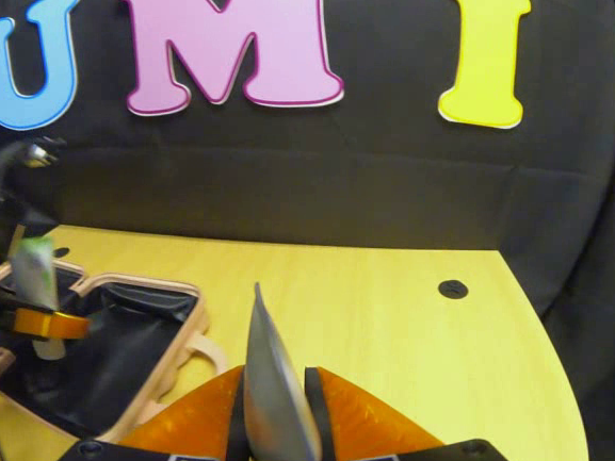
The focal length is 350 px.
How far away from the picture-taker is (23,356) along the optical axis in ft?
1.049

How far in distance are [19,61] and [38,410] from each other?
2.210ft

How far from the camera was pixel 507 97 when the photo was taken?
0.470 m

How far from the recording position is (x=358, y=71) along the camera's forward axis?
1.523ft

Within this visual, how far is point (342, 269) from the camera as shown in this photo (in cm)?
63.5

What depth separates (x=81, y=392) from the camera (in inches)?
12.91

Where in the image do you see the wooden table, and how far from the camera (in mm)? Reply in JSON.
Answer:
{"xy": [399, 360], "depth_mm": 426}

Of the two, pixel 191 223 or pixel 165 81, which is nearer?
pixel 165 81

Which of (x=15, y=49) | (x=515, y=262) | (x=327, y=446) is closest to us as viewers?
(x=327, y=446)

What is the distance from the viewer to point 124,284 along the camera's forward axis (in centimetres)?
50.1

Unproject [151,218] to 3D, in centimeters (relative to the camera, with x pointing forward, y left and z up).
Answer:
(67.5, 33.2, 2.7)

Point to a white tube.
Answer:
(272,392)

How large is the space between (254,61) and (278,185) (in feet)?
0.823

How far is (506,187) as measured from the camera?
57.2cm

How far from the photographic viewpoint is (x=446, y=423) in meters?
0.316

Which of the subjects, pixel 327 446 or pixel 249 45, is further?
pixel 249 45

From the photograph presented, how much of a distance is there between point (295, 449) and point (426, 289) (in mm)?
543

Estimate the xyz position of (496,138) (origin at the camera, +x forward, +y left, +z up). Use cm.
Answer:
(51.7, -33.8, 17.8)

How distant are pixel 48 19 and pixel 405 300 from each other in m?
0.850
